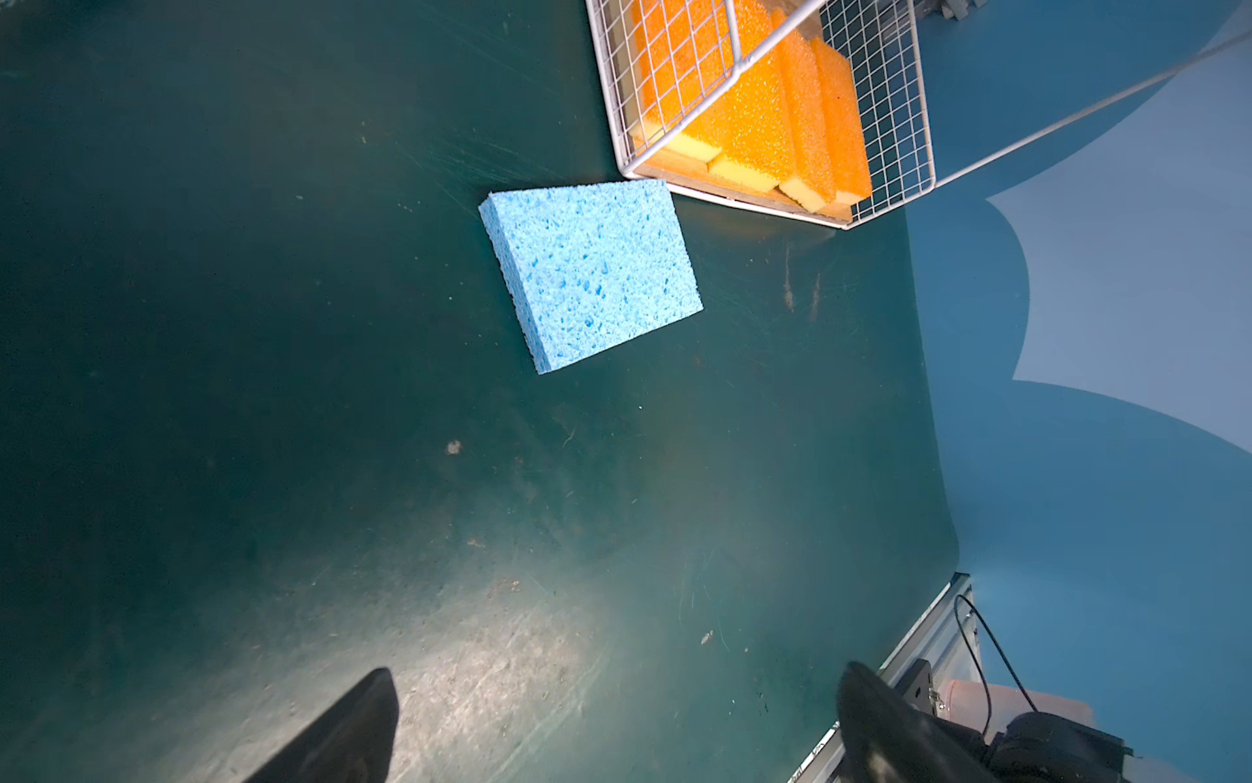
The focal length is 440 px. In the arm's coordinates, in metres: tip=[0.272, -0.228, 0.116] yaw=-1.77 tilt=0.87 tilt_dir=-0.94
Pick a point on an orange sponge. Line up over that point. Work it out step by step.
Orange sponge: at (845, 137)
Spot straight below the gripper: (447, 594)
Offset right in the image ≈ 0.300 m
Offset up in the image ≈ 0.312 m
Image right, in the arm's axes = (cos(yaw), sin(yaw)) = (cos(-1.77), sin(-1.77)) = (-0.198, -0.980)
Image up, in the arm's axes = (-sin(yaw), cos(yaw)) = (0.980, -0.198)
Move = offset right × image right + offset up × image up = 0.300 × (-0.198, -0.980) + 0.312 × (0.980, -0.198) = (0.246, -0.356) m
New position = tip + move = (0.272, -0.228) + (0.246, -0.356) = (0.518, -0.584) m
Distance to move = √(0.246² + (-0.356)²) = 0.433 m
Lined up already (within 0.02 m)? 0.433 ≥ 0.02, so no
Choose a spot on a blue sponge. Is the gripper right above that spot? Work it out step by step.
Blue sponge: at (589, 246)
Spot straight below the gripper: (447, 594)
Offset right in the image ≈ 0.055 m
Offset up in the image ≈ 0.148 m
Image right, in the arm's axes = (cos(yaw), sin(yaw)) = (cos(-1.77), sin(-1.77)) = (-0.198, -0.980)
Image up, in the arm's axes = (-sin(yaw), cos(yaw)) = (0.980, -0.198)
Move = offset right × image right + offset up × image up = 0.055 × (-0.198, -0.980) + 0.148 × (0.980, -0.198) = (0.134, -0.083) m
New position = tip + move = (0.272, -0.228) + (0.134, -0.083) = (0.406, -0.311) m
Distance to move = √(0.134² + (-0.083)²) = 0.158 m
Lined up (within 0.02 m)? 0.158 ≥ 0.02, so no
